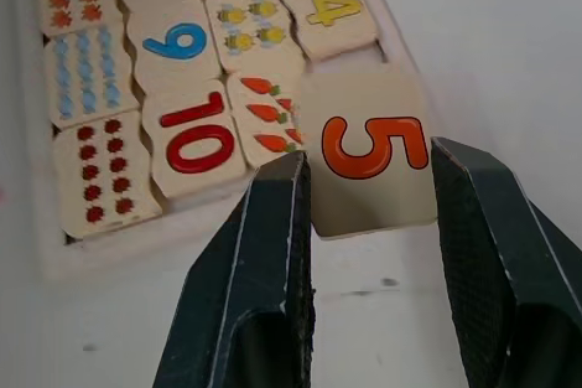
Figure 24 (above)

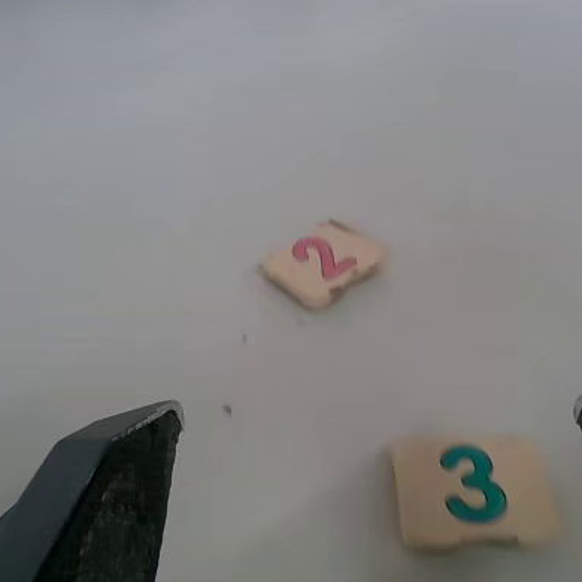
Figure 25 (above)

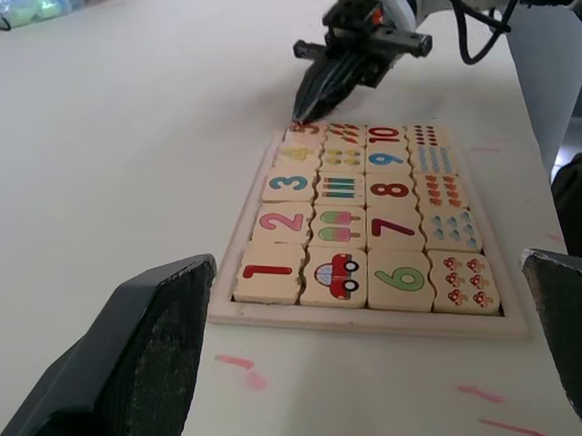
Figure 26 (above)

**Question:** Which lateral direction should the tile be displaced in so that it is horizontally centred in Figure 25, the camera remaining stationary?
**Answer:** left

